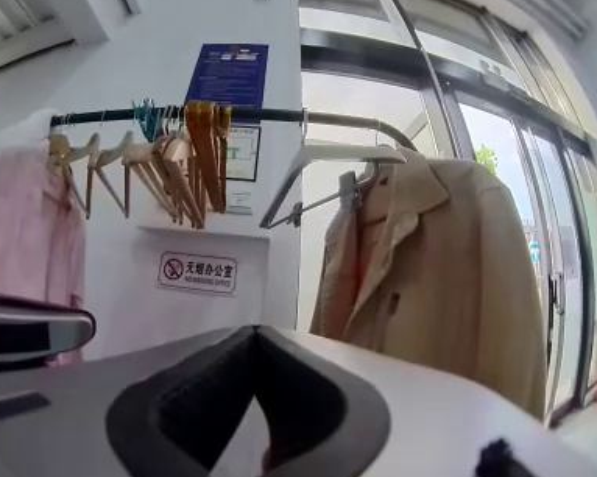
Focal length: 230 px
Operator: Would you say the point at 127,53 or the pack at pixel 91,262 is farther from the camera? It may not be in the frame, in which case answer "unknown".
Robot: unknown
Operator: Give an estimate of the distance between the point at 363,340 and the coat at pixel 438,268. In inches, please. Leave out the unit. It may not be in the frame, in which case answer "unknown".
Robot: 6.4
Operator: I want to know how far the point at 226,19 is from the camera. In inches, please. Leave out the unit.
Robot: 33.9
